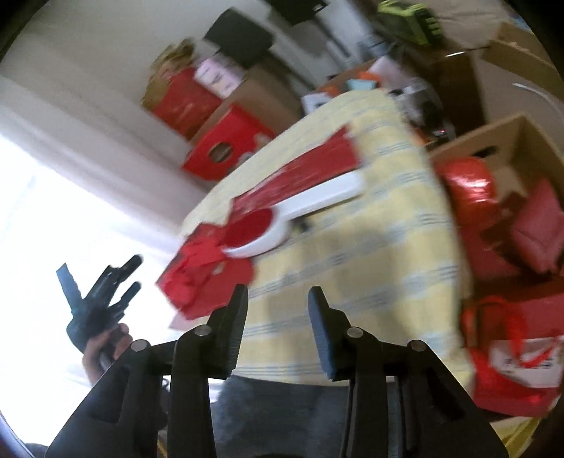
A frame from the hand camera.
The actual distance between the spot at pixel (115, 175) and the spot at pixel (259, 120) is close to 541 millimetres.
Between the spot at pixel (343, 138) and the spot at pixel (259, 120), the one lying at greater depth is the spot at pixel (259, 120).
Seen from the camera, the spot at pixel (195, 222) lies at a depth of 542 millimetres.
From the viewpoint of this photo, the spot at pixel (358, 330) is 82 millimetres away.
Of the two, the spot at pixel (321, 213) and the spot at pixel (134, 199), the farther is the spot at pixel (134, 199).
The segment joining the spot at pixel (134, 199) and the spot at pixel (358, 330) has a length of 726 millimetres.
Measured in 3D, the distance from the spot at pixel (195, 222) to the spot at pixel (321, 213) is 407 millimetres.
